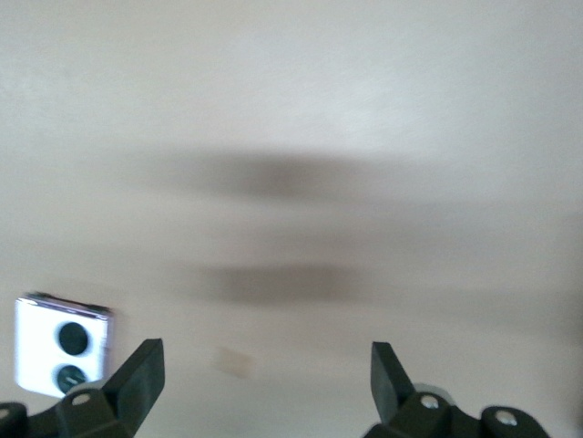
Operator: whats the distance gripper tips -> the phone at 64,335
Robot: The gap is 9.0 in.
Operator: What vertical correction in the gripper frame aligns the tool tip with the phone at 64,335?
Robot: Shift 2.0 in down.
